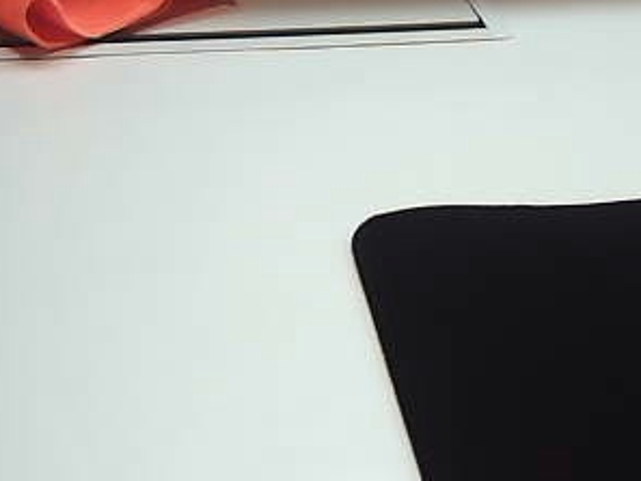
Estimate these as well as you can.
Operator: i need the depth for point (117, 44)
Robot: 56.6 cm.
Operator: Which is closer to where the photo was taken from, point (191, 14) or point (519, 395)?
Robot: Point (519, 395).
Operator: closest to cam between point (16, 292) and point (359, 63)?
Robot: Point (16, 292).
